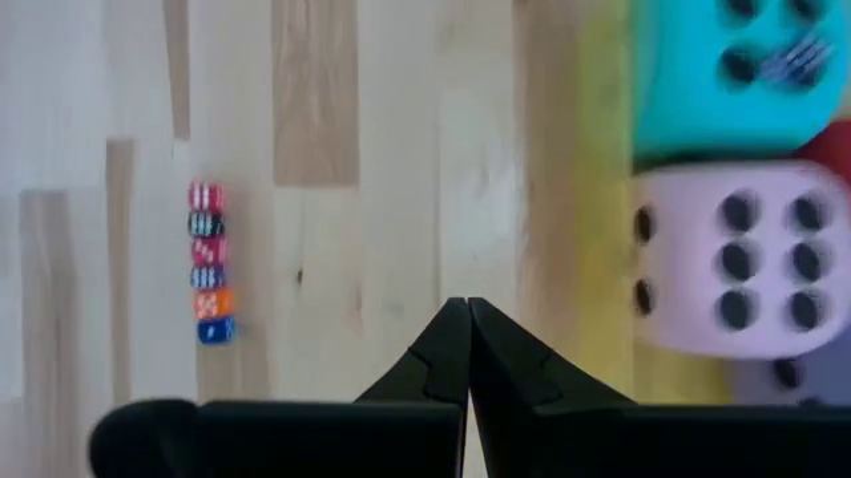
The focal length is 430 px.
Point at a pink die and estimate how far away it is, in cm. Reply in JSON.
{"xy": [742, 283], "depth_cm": 17.0}
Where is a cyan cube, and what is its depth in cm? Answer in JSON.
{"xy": [739, 60], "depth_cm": 16.8}
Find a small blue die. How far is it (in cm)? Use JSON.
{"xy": [217, 331], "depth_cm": 22.1}
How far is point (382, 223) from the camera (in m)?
0.240
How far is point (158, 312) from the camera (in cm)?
23.0
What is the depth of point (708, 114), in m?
0.170
